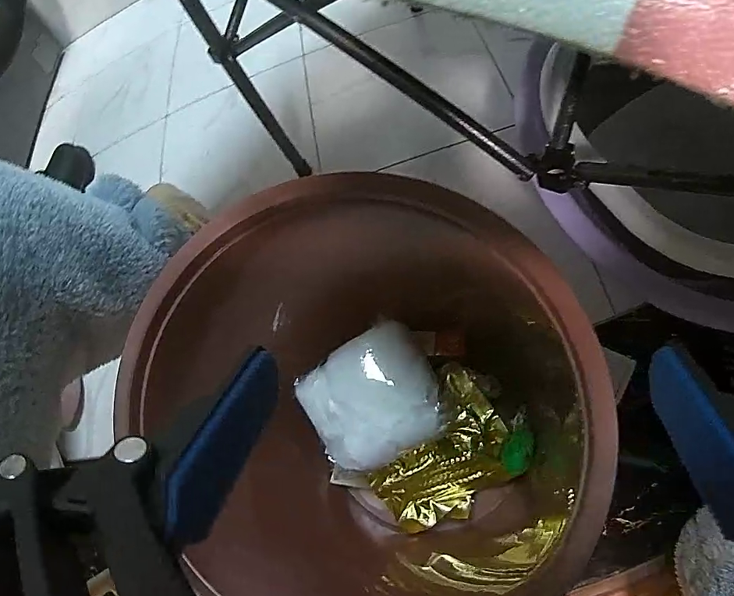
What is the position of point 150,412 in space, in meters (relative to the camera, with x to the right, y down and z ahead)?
(-0.131, 0.071, 0.262)

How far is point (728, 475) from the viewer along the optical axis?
0.063m

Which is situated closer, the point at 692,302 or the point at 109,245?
the point at 692,302

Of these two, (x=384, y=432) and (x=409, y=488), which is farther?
(x=409, y=488)

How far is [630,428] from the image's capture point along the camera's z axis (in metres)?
0.424

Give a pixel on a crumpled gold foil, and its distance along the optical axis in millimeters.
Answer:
[442,471], 394 millimeters

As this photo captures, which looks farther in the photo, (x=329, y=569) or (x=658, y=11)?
(x=329, y=569)

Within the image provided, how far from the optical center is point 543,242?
550 millimetres

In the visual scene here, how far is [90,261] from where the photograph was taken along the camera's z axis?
1.116ft

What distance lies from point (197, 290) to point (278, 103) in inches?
22.77

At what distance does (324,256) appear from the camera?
0.311m

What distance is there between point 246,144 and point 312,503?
0.562 m

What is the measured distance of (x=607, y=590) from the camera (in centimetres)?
43.0

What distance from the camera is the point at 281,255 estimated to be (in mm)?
296

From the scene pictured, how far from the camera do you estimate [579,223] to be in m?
0.369

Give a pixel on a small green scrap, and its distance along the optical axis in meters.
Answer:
(518, 450), 0.388 meters

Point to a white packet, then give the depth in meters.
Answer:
(372, 403), 0.362 meters

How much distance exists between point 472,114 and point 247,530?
0.591 m

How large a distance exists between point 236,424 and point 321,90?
73.6 centimetres

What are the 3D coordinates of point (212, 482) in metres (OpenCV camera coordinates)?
(-0.031, 0.036, 0.086)
